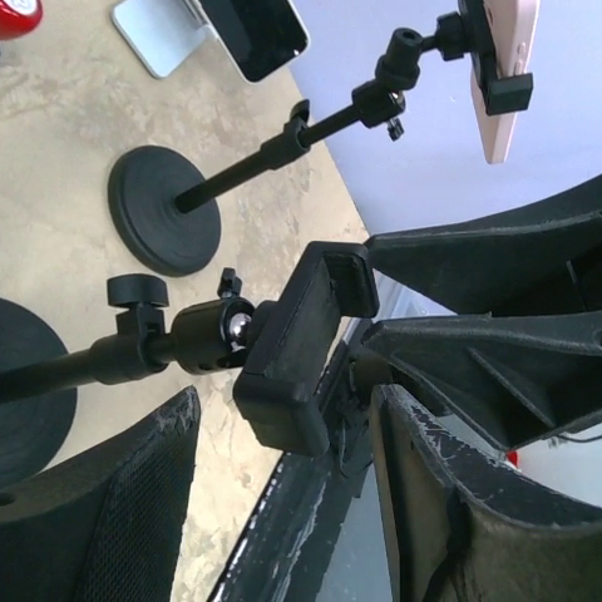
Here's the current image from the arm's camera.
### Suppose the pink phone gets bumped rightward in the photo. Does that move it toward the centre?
No

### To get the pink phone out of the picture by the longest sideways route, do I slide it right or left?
Left

